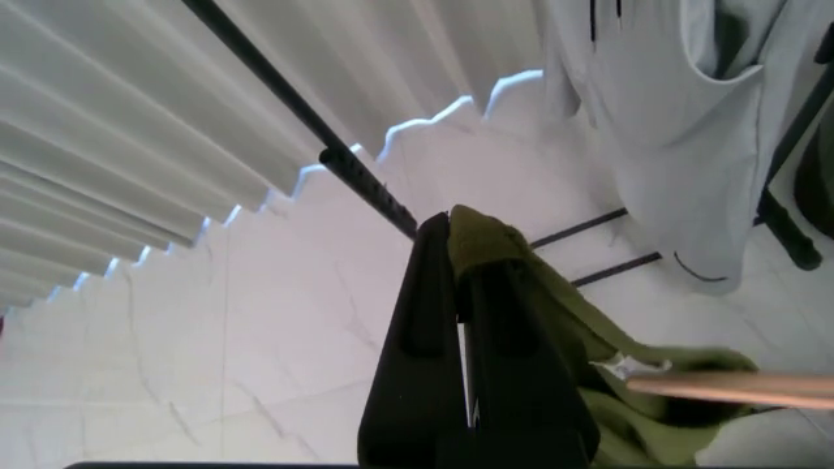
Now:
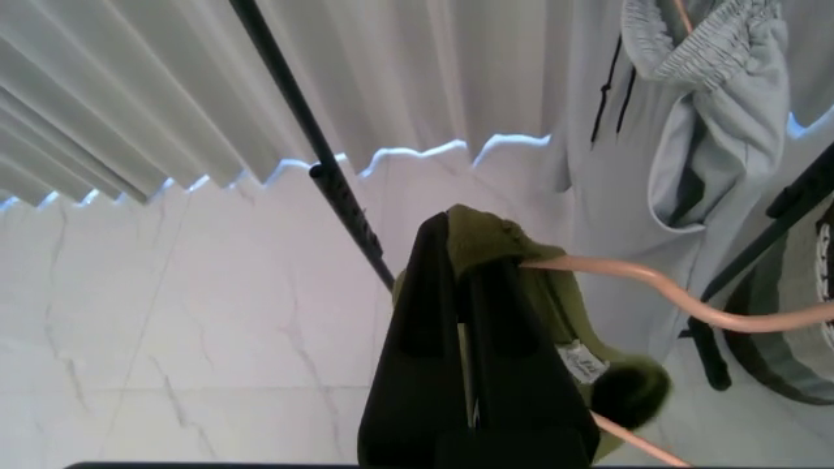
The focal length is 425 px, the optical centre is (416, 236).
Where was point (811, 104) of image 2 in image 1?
out of view
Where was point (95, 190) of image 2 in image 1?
[147, 247]
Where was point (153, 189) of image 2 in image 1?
[194, 232]
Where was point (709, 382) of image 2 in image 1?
[795, 264]
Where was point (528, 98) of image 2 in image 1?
[521, 30]
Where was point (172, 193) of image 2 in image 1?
[213, 230]
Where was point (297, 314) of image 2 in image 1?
[356, 309]
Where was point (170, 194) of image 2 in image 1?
[211, 232]
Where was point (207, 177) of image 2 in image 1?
[239, 206]
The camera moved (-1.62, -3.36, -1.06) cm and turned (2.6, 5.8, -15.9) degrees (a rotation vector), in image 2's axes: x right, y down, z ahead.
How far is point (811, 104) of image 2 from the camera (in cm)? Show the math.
In image 1: out of view, so can't triangulate
Estimated depth ≈ 128.8 cm
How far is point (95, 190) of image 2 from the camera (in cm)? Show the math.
In image 1: (147, 247)
Lens distortion: small
Corrected for the turn = (147, 247) rotated by (-2.6, -5.8, 15.9) degrees = (89, 182)
Parallax in y = 182 − 190 = -8 px, too small to triangulate
Estimated depth ≈ 174.0 cm
